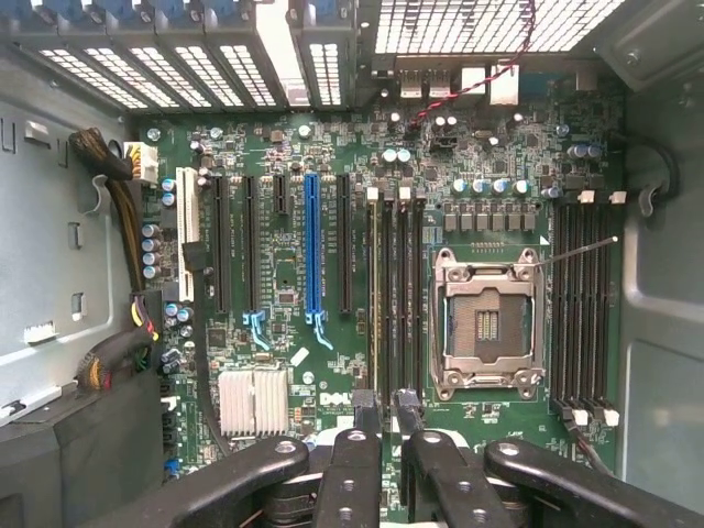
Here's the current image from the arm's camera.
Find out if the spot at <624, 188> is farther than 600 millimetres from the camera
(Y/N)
N
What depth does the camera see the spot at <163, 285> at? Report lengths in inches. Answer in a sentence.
The distance between the lens and the spot at <163, 285> is 11.4 inches.
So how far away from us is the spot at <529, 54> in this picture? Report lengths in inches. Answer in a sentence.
Looking through the camera, the spot at <529, 54> is about 9.8 inches away.
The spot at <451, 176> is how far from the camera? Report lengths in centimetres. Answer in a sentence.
The distance between the lens and the spot at <451, 176> is 28.8 centimetres.
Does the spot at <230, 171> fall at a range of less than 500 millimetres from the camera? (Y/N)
Y
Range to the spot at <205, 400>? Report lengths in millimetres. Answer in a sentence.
From the viewpoint of this photo, the spot at <205, 400> is 291 millimetres away.
